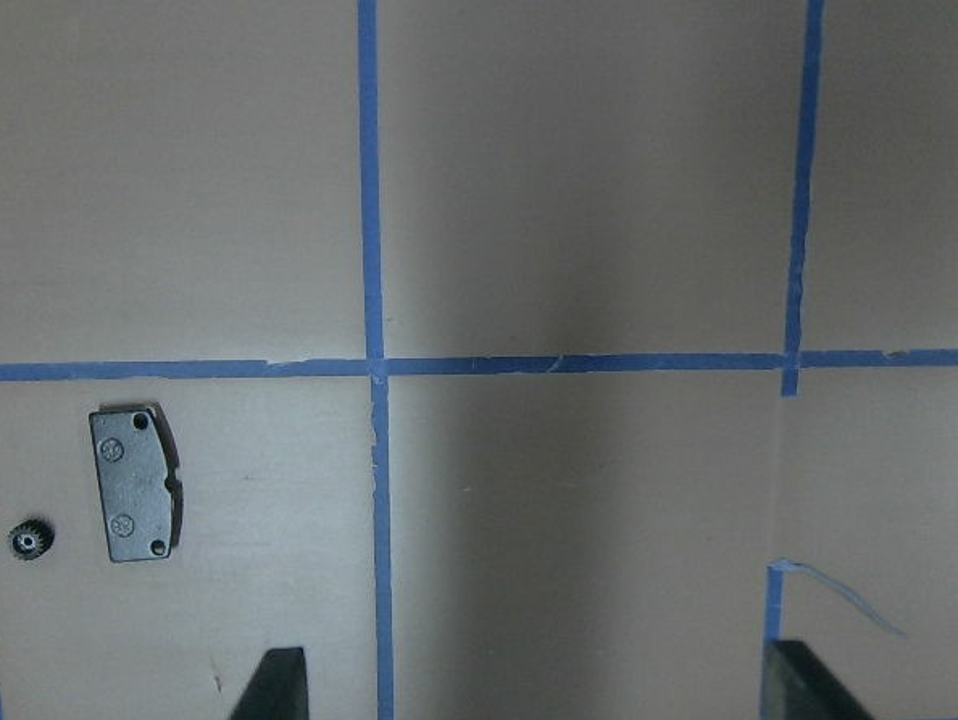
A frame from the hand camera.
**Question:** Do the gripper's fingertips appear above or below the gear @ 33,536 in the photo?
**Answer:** Below

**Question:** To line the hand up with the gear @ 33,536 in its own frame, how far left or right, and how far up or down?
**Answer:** Left by 26.8 cm, then down by 5.7 cm

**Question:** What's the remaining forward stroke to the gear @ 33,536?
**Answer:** 26.4 cm

